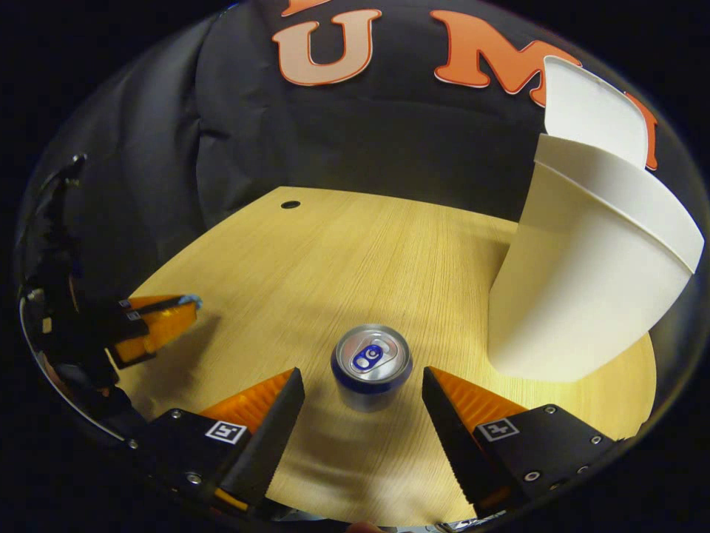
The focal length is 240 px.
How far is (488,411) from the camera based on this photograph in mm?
79

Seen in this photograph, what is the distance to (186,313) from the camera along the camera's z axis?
206 mm

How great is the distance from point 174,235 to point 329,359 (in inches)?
28.63

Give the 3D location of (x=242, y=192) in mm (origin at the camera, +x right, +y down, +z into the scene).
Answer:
(-344, -258, 642)

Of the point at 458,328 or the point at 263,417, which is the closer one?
the point at 263,417

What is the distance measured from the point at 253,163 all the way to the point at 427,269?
588 mm

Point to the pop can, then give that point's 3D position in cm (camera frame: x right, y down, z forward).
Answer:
(370,367), at (1.1, 7.7, 14.8)

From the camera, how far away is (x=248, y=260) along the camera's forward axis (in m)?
0.412

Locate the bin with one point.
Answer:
(586, 281)

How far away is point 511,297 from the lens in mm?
230

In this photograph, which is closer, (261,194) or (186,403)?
(186,403)

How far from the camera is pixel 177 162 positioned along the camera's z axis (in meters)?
0.526

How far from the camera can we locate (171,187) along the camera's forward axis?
0.553 metres

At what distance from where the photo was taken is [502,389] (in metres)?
0.209

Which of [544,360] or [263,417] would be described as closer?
[263,417]

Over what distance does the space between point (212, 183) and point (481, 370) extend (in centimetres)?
83.3

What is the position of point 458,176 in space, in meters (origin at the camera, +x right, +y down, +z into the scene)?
(0.253, -0.254, 0.511)

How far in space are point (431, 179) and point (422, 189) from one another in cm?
4.3

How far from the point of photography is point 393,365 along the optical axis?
14.8cm
